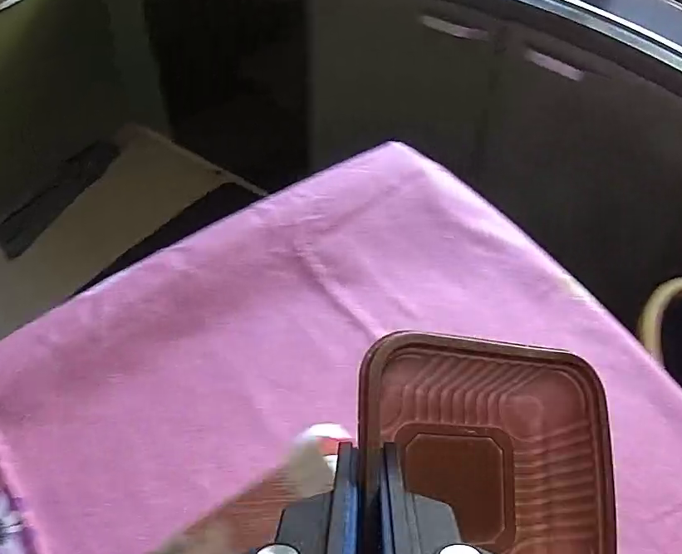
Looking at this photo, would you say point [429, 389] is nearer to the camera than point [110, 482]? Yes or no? yes
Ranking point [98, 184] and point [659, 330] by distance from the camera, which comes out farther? point [98, 184]
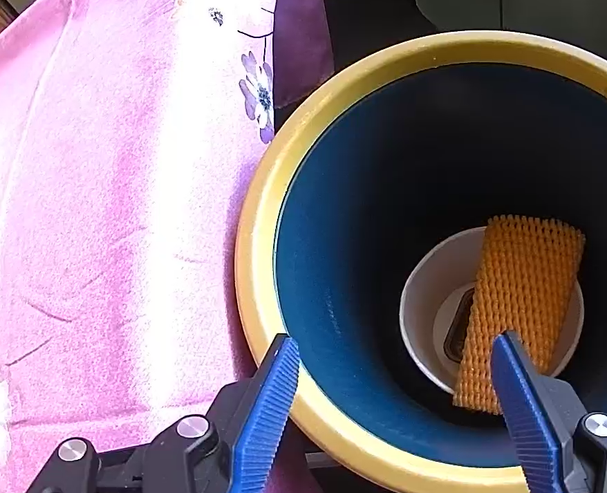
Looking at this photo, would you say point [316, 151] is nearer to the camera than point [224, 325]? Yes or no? no
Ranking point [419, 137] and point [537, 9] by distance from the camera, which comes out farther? point [537, 9]
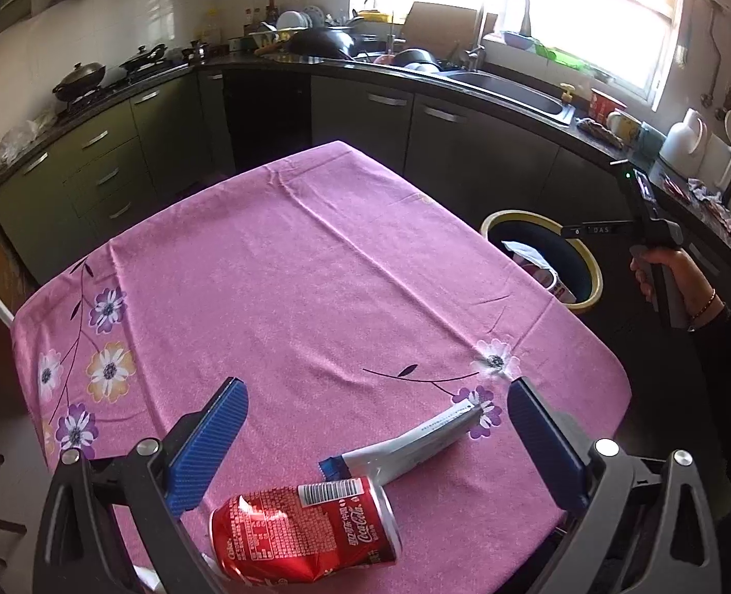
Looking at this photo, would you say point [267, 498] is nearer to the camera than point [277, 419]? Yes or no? yes
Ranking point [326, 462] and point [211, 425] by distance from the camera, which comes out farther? point [326, 462]
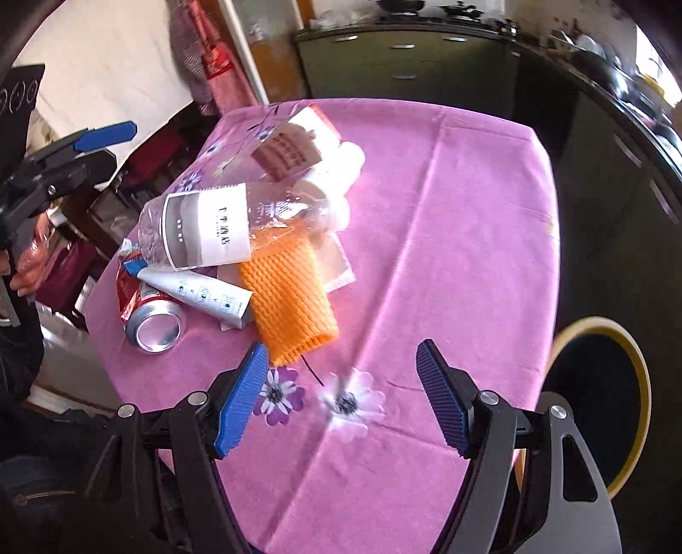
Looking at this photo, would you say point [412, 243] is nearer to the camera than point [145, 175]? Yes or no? yes
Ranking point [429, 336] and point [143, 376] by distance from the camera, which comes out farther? point [143, 376]
